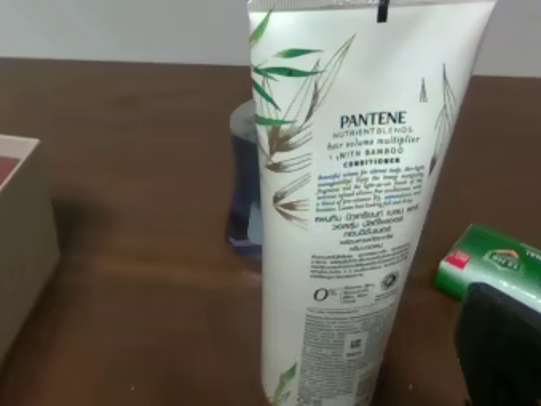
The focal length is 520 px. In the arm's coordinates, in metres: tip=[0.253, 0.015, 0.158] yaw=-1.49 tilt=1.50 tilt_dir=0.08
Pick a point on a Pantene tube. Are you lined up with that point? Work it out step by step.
Pantene tube: pixel (364, 183)
Spot straight below the gripper: below the image
Error right in the image ≈ 0.052 m
Error up in the image ≈ 0.071 m
Image right, in the arm's axes = (cos(yaw), sin(yaw)) = (cos(-1.49), sin(-1.49)) = (0.081, -0.997)
Image up, in the arm's axes = (-sin(yaw), cos(yaw)) = (0.997, 0.081)
Move = error right × image right + error up × image up = 0.052 × (0.081, -0.997) + 0.071 × (0.997, 0.081) = (0.075, -0.046) m
Target = tip + move = (0.253, 0.015) + (0.075, -0.046) = (0.328, -0.031) m
Distance to move = √(0.075² + (-0.046)²) = 0.088 m
Lined up (within 0.02 m)? 0.088 ≥ 0.02, so no
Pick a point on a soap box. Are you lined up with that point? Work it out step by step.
Soap box: pixel (535, 278)
Spot straight below the gripper: below the image
Error right in the image ≈ 0.180 m
Error up in the image ≈ 0.146 m
Image right, in the arm's axes = (cos(yaw), sin(yaw)) = (cos(-1.49), sin(-1.49)) = (0.081, -0.997)
Image up, in the arm's axes = (-sin(yaw), cos(yaw)) = (0.997, 0.081)
Move = error right × image right + error up × image up = 0.180 × (0.081, -0.997) + 0.146 × (0.997, 0.081) = (0.160, -0.168) m
Target = tip + move = (0.253, 0.015) + (0.160, -0.168) = (0.413, -0.153) m
Distance to move = √(0.160² + (-0.168)²) = 0.232 m
Lined up (within 0.02 m)? 0.232 ≥ 0.02, so no
